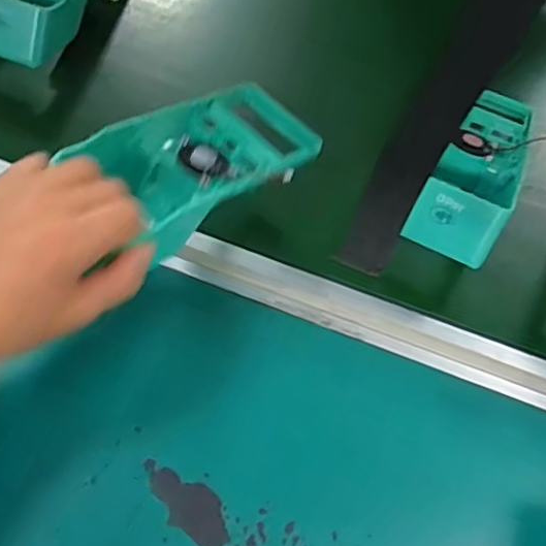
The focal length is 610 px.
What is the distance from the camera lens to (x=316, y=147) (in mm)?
429

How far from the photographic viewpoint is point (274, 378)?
1.305 feet

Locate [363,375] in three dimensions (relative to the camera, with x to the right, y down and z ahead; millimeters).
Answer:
(59, 67, 408)

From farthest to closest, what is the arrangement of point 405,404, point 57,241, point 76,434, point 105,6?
1. point 105,6
2. point 405,404
3. point 76,434
4. point 57,241

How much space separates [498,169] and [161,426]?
31.7 centimetres

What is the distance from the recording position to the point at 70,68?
1.711ft

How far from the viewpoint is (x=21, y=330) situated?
11.67 inches

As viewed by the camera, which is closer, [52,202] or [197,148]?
[52,202]

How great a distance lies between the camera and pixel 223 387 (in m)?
0.393

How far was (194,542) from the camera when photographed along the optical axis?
1.142 feet

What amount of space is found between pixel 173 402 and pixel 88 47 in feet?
1.099

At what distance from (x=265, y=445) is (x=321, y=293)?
0.117 meters

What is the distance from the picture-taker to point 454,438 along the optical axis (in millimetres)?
395

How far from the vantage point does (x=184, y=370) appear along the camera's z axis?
39.7 cm

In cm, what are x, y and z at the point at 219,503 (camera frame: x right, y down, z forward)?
(-3.2, 13.4, 35.9)

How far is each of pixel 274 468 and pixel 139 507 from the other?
8.2 centimetres

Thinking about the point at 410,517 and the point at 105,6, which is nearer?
the point at 410,517

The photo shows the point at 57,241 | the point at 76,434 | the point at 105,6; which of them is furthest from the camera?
the point at 105,6

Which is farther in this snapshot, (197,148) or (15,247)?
(197,148)

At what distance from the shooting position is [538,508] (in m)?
0.378

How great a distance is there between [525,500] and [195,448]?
0.201 metres

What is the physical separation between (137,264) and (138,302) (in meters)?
0.085

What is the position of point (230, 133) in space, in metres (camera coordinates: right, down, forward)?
(-0.029, -0.095, 0.418)
